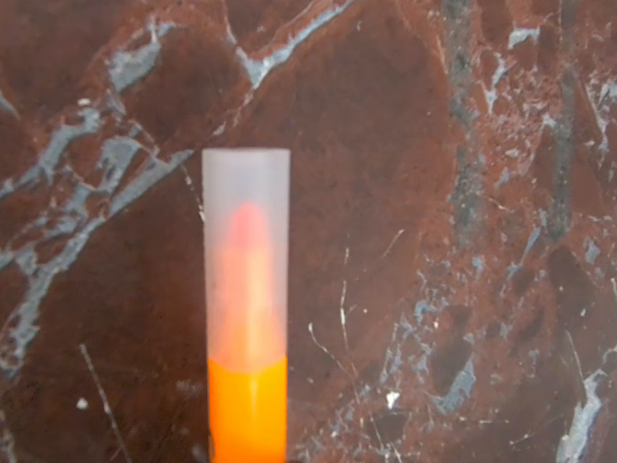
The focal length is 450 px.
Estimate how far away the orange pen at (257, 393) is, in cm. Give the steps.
True size: about 1.4 cm
Endpoints: (208, 393), (285, 393)
Size in pixels = 285 - 208 = 77 px
Depth = focal length * true size / size in pixels = 450 * 1.4 / 77 = 8.2 cm
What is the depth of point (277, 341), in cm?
8.4
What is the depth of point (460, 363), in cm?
13.7
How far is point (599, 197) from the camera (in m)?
0.159
